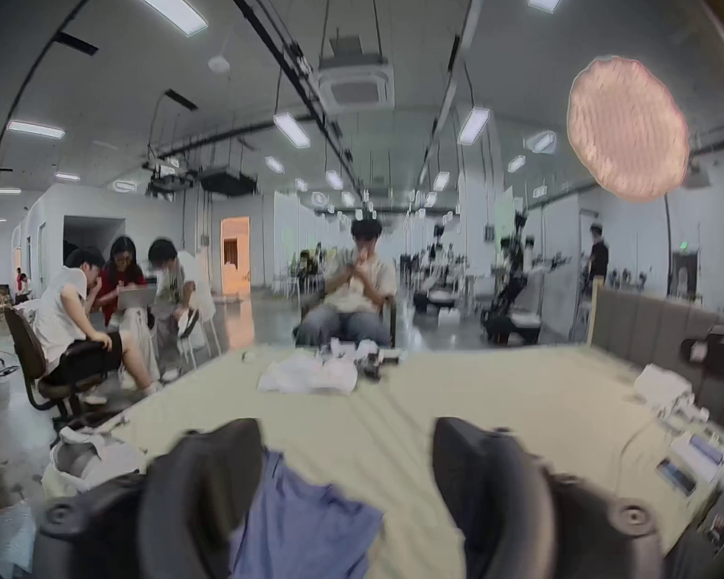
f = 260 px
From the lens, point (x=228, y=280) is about 6.99 metres away.
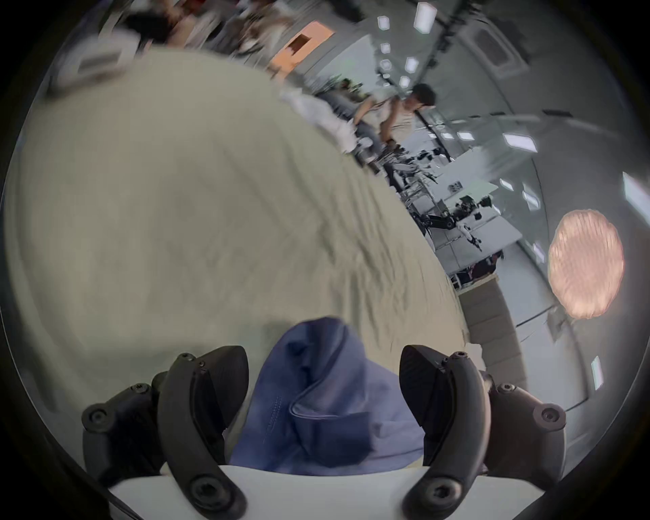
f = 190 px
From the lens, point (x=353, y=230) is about 0.32 metres away.
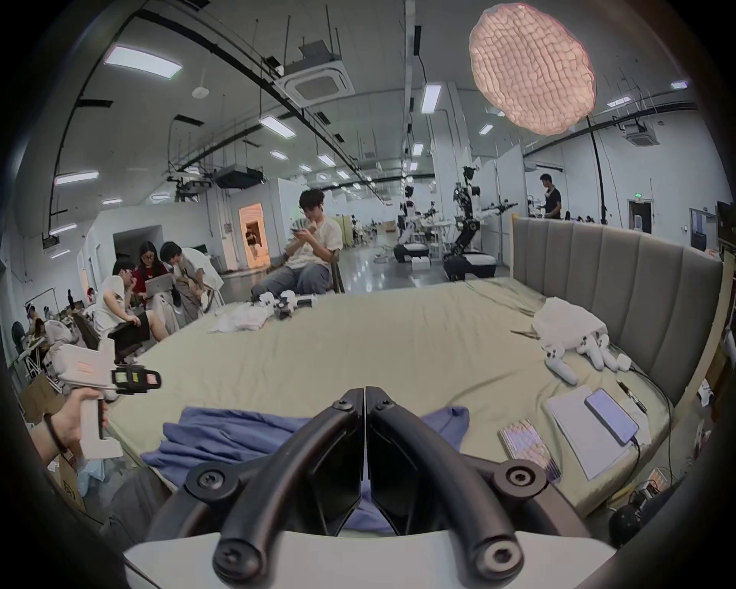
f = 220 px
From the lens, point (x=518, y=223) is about 0.95 metres away.
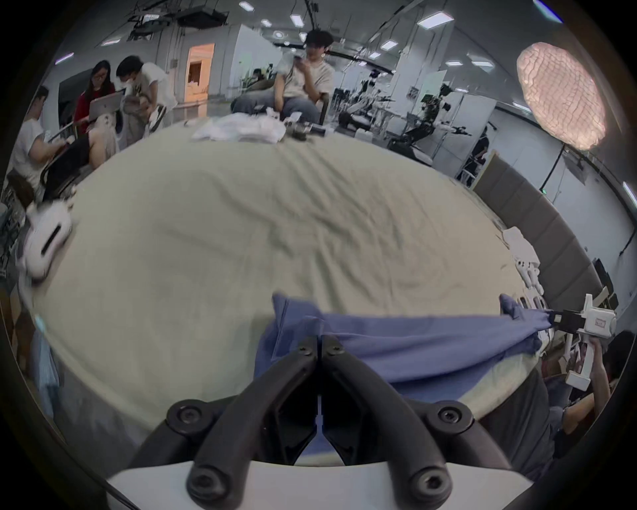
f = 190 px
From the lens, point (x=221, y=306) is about 0.19 metres away.
